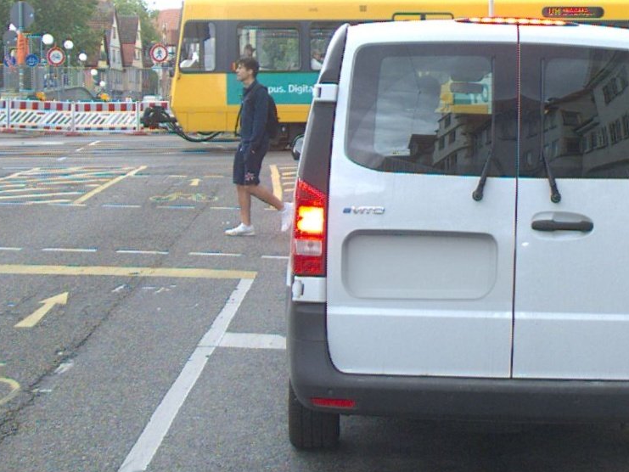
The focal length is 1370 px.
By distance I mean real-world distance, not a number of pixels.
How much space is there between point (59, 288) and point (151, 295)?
83cm

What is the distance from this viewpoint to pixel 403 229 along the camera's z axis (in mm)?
5448

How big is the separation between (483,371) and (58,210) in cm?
1268

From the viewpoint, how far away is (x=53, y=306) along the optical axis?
1028 cm

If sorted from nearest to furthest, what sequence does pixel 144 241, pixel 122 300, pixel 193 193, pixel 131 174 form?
pixel 122 300 → pixel 144 241 → pixel 193 193 → pixel 131 174

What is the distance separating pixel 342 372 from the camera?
5.48 m

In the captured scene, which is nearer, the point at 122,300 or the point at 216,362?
the point at 216,362

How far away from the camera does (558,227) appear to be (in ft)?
17.3

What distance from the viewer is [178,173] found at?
25.2m

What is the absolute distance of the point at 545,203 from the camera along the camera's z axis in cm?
538

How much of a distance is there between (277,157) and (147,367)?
272 inches

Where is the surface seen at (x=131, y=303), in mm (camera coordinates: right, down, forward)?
(-1346, 473, 10452)

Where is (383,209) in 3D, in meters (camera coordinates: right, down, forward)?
(0.26, -0.10, 5.28)

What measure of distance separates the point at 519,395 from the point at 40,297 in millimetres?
6178

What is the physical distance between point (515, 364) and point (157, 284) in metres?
6.30

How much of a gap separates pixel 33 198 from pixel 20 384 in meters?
12.0

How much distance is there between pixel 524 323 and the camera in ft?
17.8

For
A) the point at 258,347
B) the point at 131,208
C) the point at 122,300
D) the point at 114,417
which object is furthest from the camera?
the point at 131,208

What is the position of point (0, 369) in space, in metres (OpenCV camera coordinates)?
(-1.78, 0.72, 8.10)

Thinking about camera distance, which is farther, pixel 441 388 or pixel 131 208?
pixel 131 208

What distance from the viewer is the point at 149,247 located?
45.3 feet

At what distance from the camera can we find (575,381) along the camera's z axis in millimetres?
5380

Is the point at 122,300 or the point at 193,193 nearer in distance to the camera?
the point at 122,300
